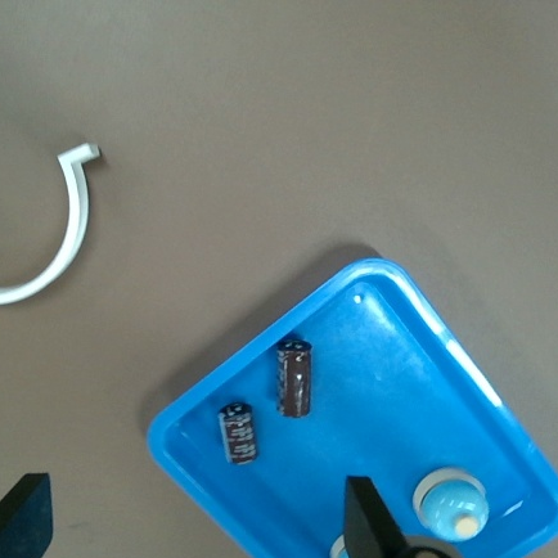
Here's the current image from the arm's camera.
> which way from the jaws is the dark brown capacitor seen at x=292, y=352 in the image, right or left?
right
> In this image, should the gripper shift left or right to narrow the gap between itself and the electrolytic capacitor seen at x=238, y=414?
right
